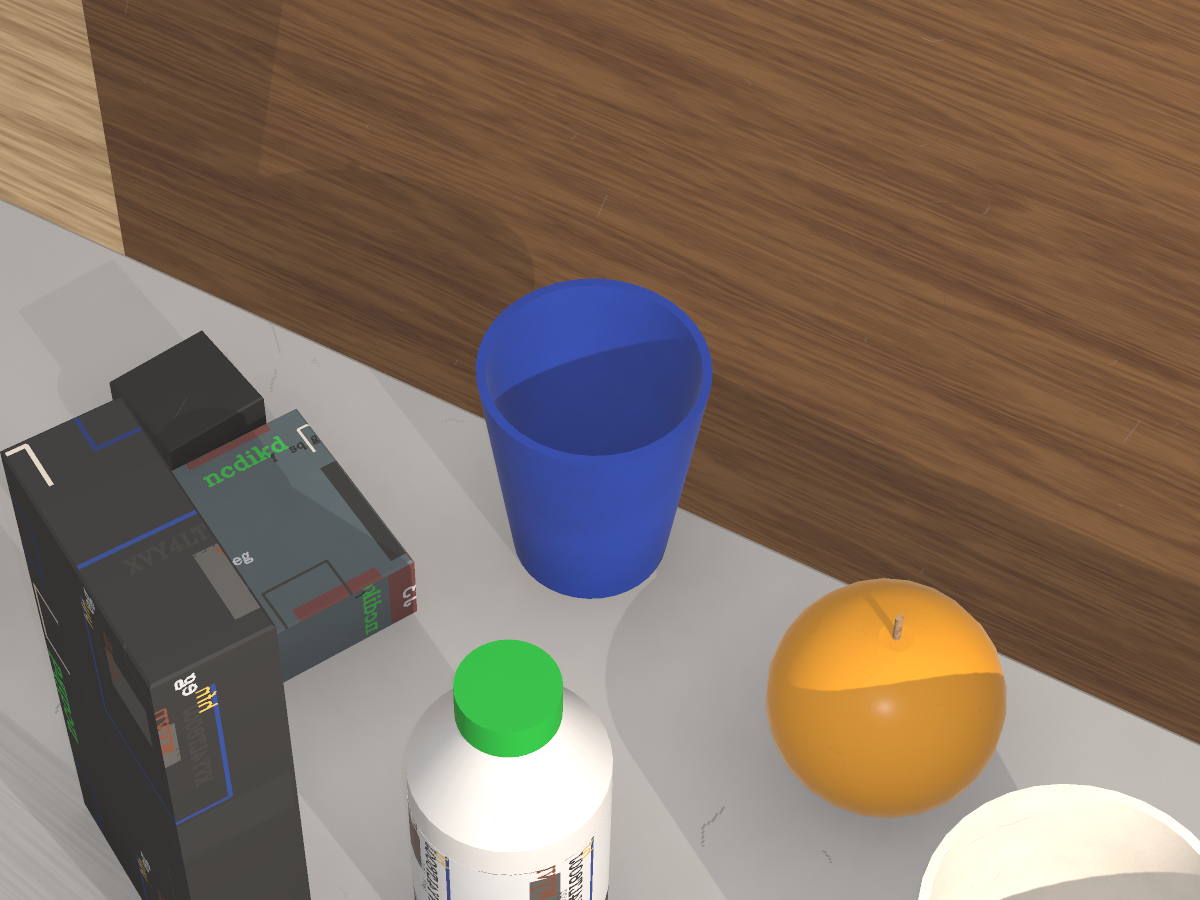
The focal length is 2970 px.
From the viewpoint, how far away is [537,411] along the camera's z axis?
3.209 ft

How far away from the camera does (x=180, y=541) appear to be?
0.767 m

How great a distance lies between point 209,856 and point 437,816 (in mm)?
64

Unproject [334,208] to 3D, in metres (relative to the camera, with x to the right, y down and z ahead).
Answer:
(-0.127, -0.115, 1.418)

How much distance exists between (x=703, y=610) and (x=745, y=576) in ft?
0.065

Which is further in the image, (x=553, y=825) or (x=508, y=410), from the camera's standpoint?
(x=508, y=410)

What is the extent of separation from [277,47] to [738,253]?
0.237m

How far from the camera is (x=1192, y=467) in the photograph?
4.059 ft

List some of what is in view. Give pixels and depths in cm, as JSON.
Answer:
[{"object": "bottle", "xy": [509, 784], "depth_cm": 81.5}]

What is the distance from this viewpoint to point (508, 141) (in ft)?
4.305

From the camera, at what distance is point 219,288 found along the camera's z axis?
4.995ft

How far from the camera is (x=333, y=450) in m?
1.018

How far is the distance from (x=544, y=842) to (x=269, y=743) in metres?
0.085

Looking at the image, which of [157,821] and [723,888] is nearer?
[157,821]

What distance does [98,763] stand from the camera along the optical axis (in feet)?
2.852

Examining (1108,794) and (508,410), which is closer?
(1108,794)

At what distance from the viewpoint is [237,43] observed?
1.362 m

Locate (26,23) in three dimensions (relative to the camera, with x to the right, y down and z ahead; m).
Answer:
(-0.422, -0.314, 2.184)
